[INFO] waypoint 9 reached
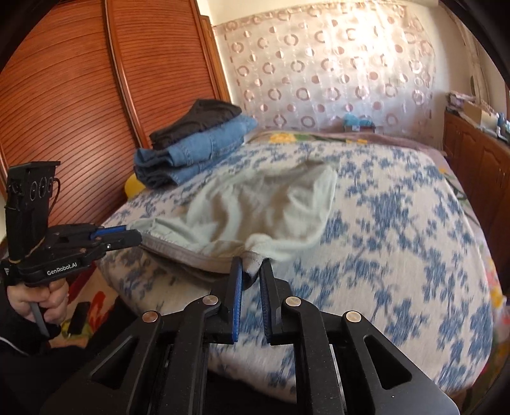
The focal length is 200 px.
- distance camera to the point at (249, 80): 75.3 inches
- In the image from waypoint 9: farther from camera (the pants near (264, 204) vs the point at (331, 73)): the point at (331, 73)
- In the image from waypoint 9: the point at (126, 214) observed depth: 14.8 inches
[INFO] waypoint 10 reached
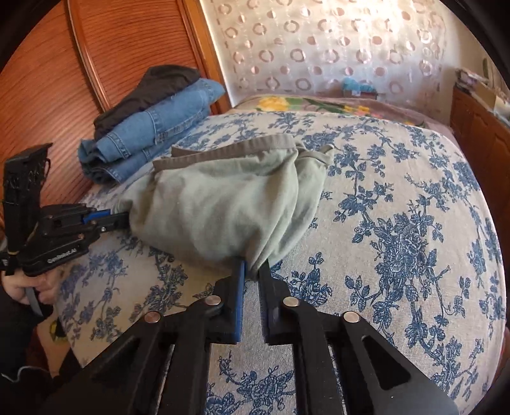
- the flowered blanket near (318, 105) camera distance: 39.2 inches
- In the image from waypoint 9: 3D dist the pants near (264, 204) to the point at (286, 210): 1.6 inches
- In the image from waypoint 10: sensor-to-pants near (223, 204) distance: 5.2 inches
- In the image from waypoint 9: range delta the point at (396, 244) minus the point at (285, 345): 1.7 inches
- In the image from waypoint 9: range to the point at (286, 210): 9.2 inches
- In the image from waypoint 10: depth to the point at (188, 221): 5.4 inches
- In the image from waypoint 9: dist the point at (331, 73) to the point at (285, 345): 84.9 inches
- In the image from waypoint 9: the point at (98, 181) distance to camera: 27.1 inches
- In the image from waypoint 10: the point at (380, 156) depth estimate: 7.5 inches
